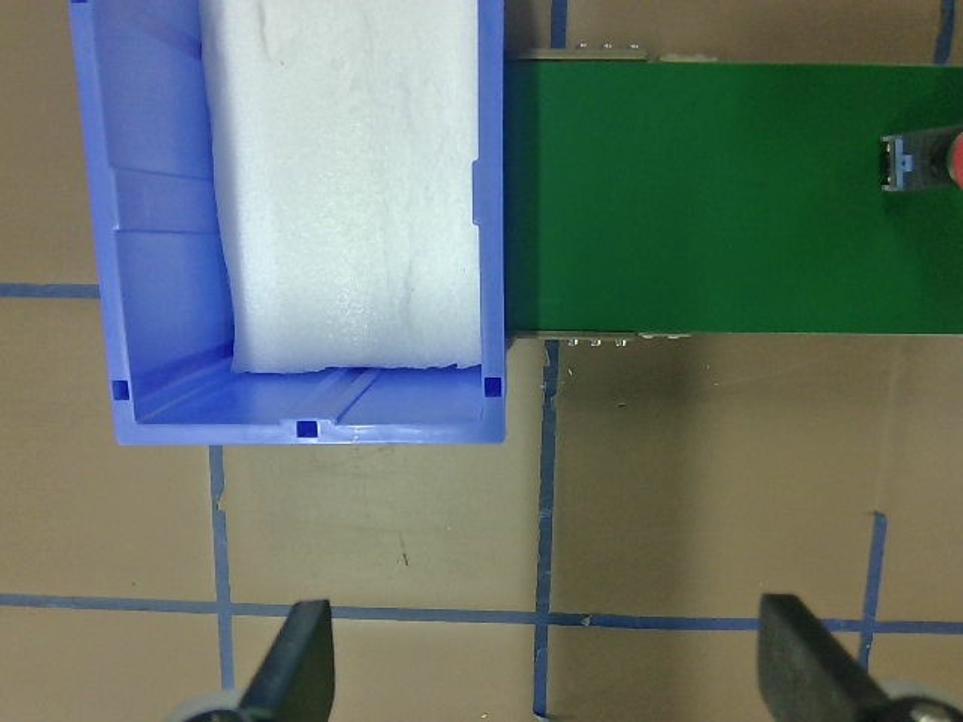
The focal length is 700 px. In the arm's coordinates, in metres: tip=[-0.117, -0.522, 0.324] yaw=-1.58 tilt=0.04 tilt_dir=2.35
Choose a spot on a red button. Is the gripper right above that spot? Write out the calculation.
Red button: pixel (926, 163)
Going straight down, the gripper lands at: (518, 380)
Offset right in the picture ≈ 0.213 m
Offset up in the picture ≈ 0.128 m
Picture right, in the arm's axes = (cos(yaw), sin(yaw)) = (cos(-1.58), sin(-1.58)) = (-0.009, -1.000)
Picture up, in the arm's axes = (-sin(yaw), cos(yaw)) = (1.000, -0.009)
Move = offset right * picture right + offset up * picture up = 0.213 * (-0.009, -1.000) + 0.128 * (1.000, -0.009) = (0.126, -0.214) m
Target = tip + move = (-0.117, -0.522) + (0.126, -0.214) = (0.009, -0.736) m
Distance to move = sqrt(0.126^2 + (-0.214)^2) = 0.248 m
Lined up (within 0.02 m)? 0.248 >= 0.02, so no
